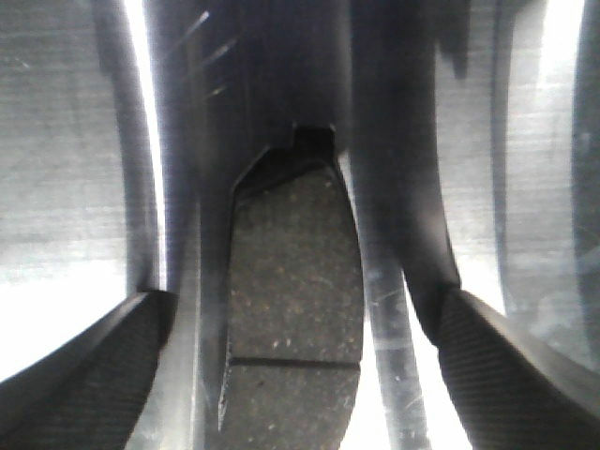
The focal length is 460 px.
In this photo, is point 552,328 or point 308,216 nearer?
point 308,216

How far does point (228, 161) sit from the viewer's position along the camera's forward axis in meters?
0.124

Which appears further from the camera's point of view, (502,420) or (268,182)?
(268,182)

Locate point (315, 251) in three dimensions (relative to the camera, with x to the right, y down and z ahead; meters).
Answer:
(0.003, 0.010, 0.114)

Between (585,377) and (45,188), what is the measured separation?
131mm

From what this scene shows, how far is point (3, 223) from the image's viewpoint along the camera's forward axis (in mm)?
129

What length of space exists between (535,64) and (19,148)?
0.135m

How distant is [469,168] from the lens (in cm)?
12.6

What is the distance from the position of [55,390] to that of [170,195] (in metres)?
0.062

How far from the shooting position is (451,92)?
120 millimetres

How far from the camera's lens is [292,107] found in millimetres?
120

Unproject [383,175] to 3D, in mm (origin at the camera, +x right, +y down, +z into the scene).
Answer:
(22, -9, 126)

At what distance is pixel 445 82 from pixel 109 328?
9.8 centimetres

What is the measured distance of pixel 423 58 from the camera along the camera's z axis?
117mm

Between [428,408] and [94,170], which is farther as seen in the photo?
[428,408]

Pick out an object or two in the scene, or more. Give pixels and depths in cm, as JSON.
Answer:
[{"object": "shiny steel table", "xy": [66, 187], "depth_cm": 12.6}]

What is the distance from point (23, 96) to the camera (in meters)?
0.117

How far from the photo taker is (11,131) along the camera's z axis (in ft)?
0.397
